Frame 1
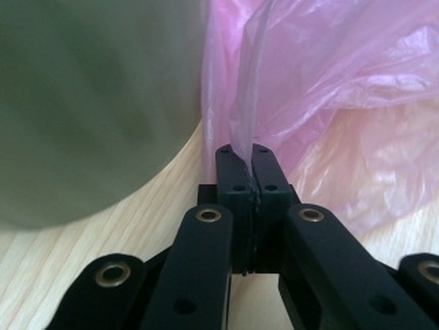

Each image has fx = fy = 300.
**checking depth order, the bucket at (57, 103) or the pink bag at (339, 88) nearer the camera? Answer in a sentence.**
Between the bucket at (57, 103) and the pink bag at (339, 88), the one more in the foreground is the bucket.

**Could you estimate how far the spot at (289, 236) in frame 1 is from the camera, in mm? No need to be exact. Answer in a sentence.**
The estimated depth of the spot at (289, 236) in frame 1 from the camera is 74 mm.

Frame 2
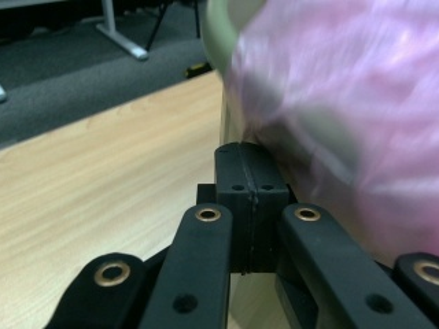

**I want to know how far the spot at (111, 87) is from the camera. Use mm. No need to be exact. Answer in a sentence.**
Looking through the camera, the spot at (111, 87) is about 1535 mm away.

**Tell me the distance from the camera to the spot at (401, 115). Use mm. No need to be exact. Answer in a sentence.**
Relative to the camera, the spot at (401, 115) sits at a depth of 77 mm.

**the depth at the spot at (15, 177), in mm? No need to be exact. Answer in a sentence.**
By my estimate, the spot at (15, 177) is 285 mm from the camera.

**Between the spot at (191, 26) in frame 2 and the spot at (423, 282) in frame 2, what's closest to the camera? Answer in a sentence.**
Between the spot at (191, 26) in frame 2 and the spot at (423, 282) in frame 2, the lens is nearest to the spot at (423, 282) in frame 2.

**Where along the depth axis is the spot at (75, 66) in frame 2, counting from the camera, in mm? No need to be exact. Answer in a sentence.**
The camera is separated from the spot at (75, 66) in frame 2 by 1621 mm.

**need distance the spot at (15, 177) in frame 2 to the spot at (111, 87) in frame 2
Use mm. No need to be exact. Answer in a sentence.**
From the spot at (15, 177) in frame 2 to the spot at (111, 87) in frame 2 it is 1366 mm.

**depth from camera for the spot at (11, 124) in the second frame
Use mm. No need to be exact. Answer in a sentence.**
The camera depth at the spot at (11, 124) in the second frame is 1251 mm.

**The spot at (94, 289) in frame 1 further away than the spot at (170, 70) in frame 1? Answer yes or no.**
no

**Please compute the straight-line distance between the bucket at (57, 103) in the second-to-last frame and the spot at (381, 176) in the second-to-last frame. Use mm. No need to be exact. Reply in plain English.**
Straight-line distance, the bucket at (57, 103) in the second-to-last frame to the spot at (381, 176) in the second-to-last frame: 109 mm.

